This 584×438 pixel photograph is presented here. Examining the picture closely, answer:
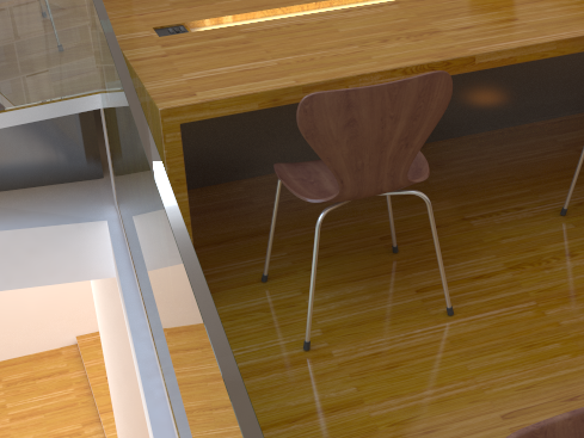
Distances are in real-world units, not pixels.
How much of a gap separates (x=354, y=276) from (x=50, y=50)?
45.0 inches

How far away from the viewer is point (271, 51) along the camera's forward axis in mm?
2921

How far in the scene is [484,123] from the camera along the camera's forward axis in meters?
3.83

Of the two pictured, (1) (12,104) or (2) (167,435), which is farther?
(1) (12,104)

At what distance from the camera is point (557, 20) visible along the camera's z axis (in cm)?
303

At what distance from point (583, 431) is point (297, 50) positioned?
1729mm

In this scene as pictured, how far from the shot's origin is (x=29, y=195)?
361cm

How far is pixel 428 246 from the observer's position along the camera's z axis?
315 cm

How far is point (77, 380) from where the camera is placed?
25.0ft

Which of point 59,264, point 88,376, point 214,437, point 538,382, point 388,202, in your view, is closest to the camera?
point 214,437

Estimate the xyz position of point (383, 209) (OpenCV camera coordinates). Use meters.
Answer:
(0.29, -0.03, 3.37)

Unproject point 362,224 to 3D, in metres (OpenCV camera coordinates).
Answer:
(0.22, 0.02, 3.29)

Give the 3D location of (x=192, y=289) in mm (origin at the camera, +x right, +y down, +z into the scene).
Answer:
(-146, 104, 1562)

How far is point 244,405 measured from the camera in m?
1.32

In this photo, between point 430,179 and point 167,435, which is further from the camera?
point 430,179

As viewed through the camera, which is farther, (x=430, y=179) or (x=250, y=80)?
(x=430, y=179)

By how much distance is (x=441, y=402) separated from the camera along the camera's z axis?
2.51m

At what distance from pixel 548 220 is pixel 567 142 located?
0.58m

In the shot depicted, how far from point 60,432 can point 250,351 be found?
4.76 metres

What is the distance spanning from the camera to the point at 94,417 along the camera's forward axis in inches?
285

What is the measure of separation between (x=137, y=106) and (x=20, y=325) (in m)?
5.95

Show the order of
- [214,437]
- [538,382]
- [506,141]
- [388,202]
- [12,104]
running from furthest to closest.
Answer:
[506,141], [12,104], [388,202], [538,382], [214,437]

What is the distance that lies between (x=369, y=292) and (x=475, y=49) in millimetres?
718
